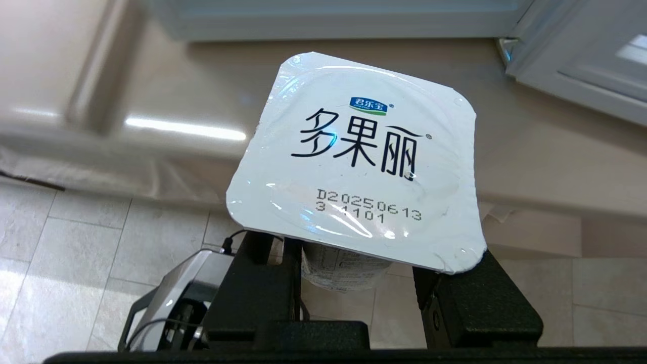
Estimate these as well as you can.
Assess if pixel column 165, row 214 is at a larger distance from the camera than pixel column 31, row 109. Write 1 for yes and 0 for no.
Answer: 1
Range to pixel column 169, row 221? Give it in meters.
Answer: Approx. 1.178 m
Along the viewing direction, how far away is pixel column 105, row 247? Give it in meters.
Answer: Approx. 1.174 m
What is the depth value of pixel column 50, row 304? Give it in meters.
Answer: Approx. 1.152 m
Distance of pixel column 47, row 36 from the lens? Give it in meters.
Answer: Approx. 0.394 m
what is distance of pixel column 184, row 101 to the camera
Give it in meters.
Answer: Approx. 0.359 m
